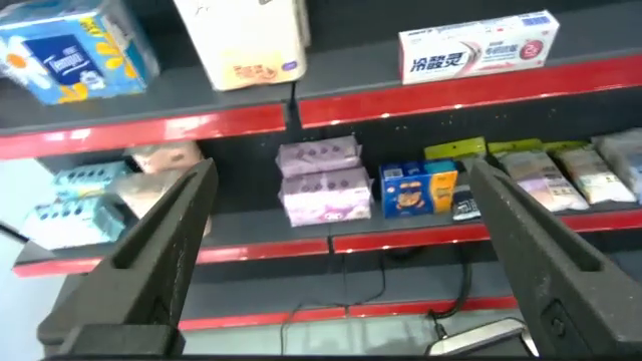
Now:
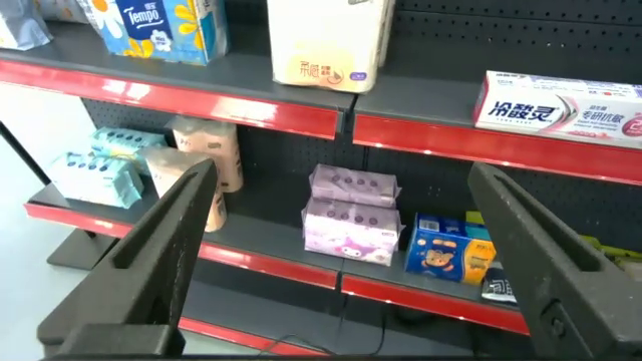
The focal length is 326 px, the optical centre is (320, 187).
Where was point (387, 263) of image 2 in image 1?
[367, 215]
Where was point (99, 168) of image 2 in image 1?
[74, 212]
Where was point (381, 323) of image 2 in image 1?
[379, 265]
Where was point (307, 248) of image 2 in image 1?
[293, 224]
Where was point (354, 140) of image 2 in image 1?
[303, 125]
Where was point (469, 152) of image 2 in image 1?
[406, 108]
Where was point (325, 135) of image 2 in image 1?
[277, 128]
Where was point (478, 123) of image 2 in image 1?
[405, 81]
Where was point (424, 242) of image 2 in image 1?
[393, 189]
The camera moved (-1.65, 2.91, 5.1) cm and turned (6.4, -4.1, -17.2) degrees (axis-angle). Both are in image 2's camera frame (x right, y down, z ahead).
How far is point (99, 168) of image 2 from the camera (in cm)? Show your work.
Same point in image 1: (74, 212)
Lens distortion: small
Corrected for the turn = (74, 212) rotated by (-6.4, 4.1, 17.2) degrees = (106, 179)
Disparity in y = 179 - 168 = 11 px
Pixels from centre = 179 - 187 = -8 px
Depth = (focal length * move down - pixels from centre * move ahead) / disparity = (326 * 2.91 - (-8) * 5.1) / 11 = (948.66 - (-40.8)) / 11 = 989.46 / 11 = 90.0 cm
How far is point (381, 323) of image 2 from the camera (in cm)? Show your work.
Same point in image 1: (379, 265)
Lens distortion: small
Corrected for the turn = (379, 265) rotated by (-6.4, 4.1, 17.2) degrees = (373, 324)
Disparity in x = 373 - 381 = -8 px, too small to triangulate
Estimated depth ~ 103.7 cm
